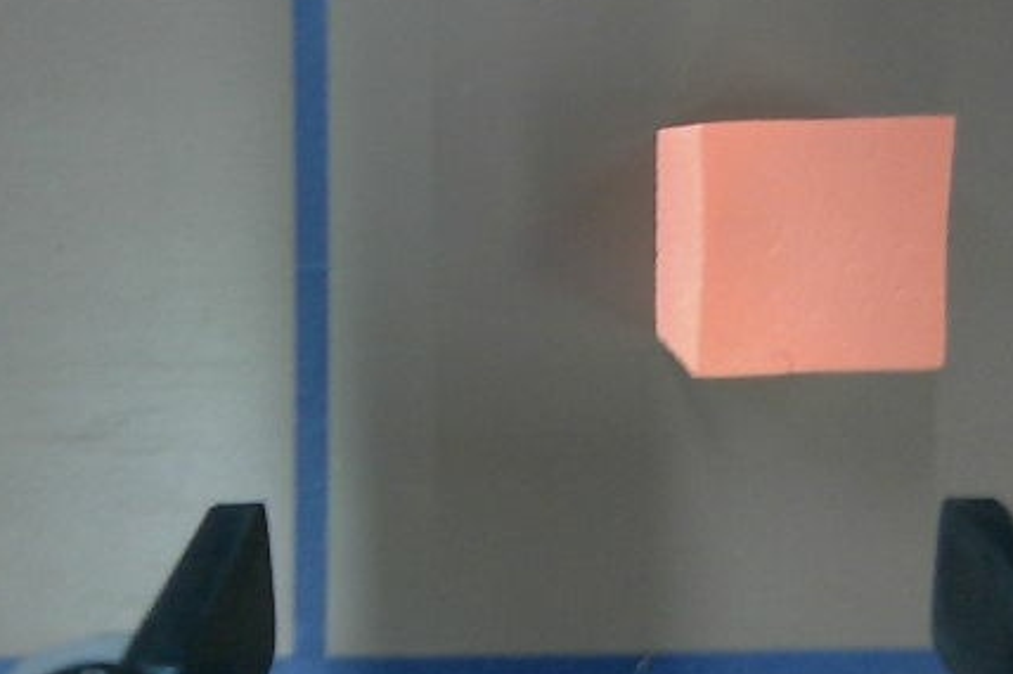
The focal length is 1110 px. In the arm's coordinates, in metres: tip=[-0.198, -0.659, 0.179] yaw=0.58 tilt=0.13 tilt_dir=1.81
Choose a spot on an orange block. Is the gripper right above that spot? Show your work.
Orange block: pixel (798, 230)
Spot straight below the gripper: (550, 346)
Error right in the image ≈ 0.057 m
Error up in the image ≈ 0.037 m
Image right, in the arm's axes = (cos(yaw), sin(yaw)) = (cos(0.58), sin(0.58)) = (0.836, 0.548)
Image up, in the arm's axes = (-sin(yaw), cos(yaw)) = (-0.548, 0.836)
Move = error right × image right + error up × image up = 0.057 × (0.836, 0.548) + 0.037 × (-0.548, 0.836) = (0.027, 0.062) m
Goal = tip + move = (-0.198, -0.659) + (0.027, 0.062) = (-0.171, -0.597) m
Distance to move = √(0.027² + 0.062²) = 0.068 m
Lined up (within 0.02 m)? 0.068 ≥ 0.02, so no
